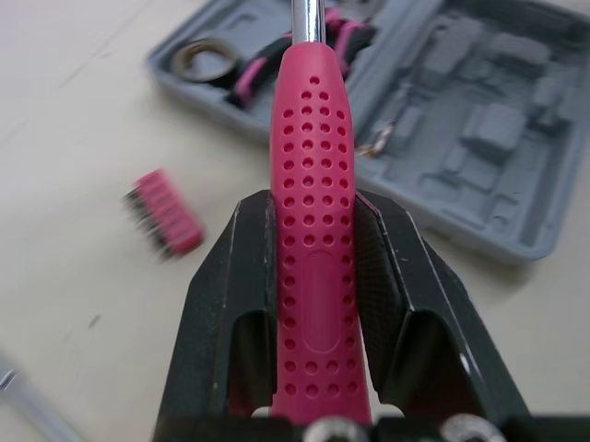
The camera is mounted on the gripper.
How wide is the pink bit holder at (x=165, y=211) from the gripper's point of view, in mm? No need to be exact.
Answer: around 26 mm
Estimate how far from the lens the pink bit holder at (x=165, y=211) is. Give it in mm. No need to be exact.
Answer: around 198 mm
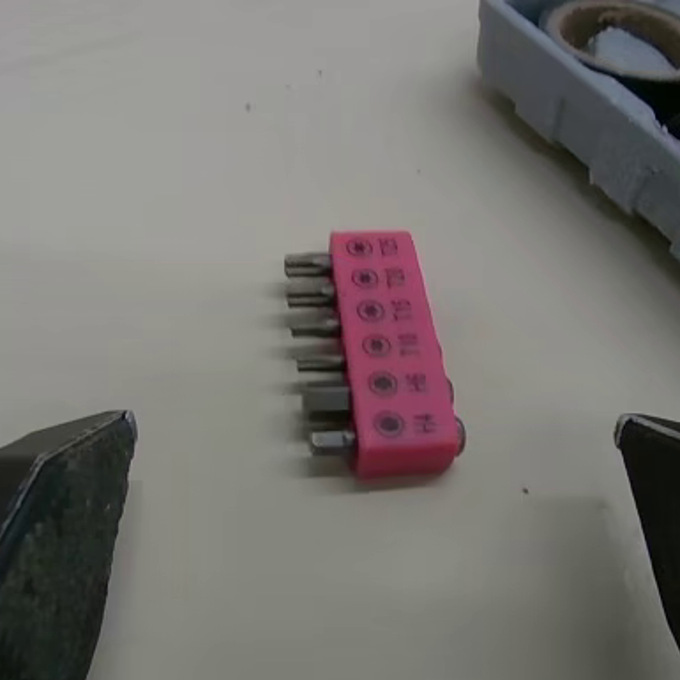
How wide is the pink plastic bit holder at (x=396, y=345) from the gripper's point of view, in mm? No need to be exact.
Answer: around 23 mm
Estimate how far from the lens the pink plastic bit holder at (x=396, y=345) is. Give it in mm. No need to be exact.
Answer: around 110 mm
